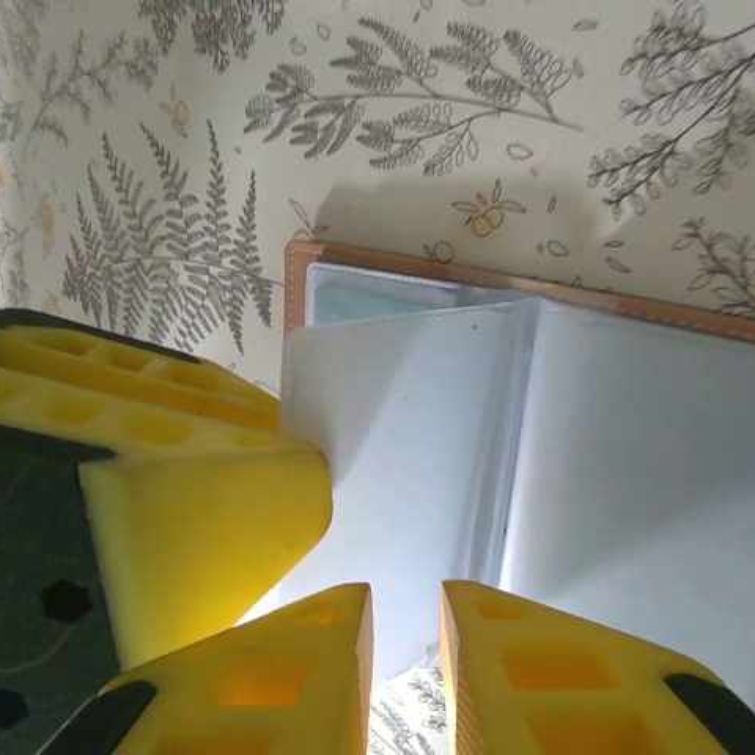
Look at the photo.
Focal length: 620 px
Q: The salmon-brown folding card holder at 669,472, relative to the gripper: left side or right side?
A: Right.
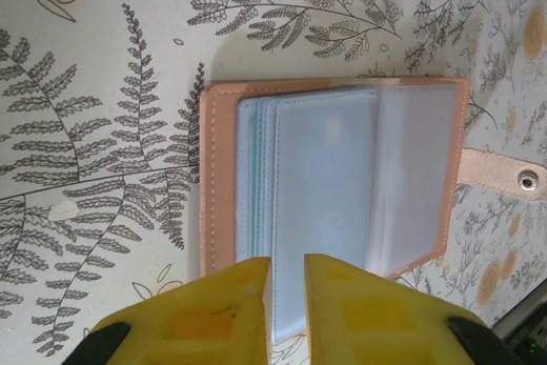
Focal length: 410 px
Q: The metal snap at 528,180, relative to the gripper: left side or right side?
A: Right.
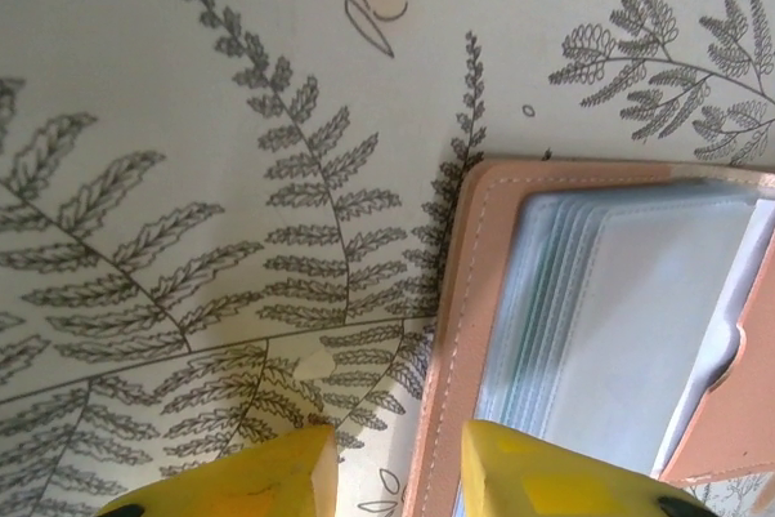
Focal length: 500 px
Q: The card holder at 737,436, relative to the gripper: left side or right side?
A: Right.
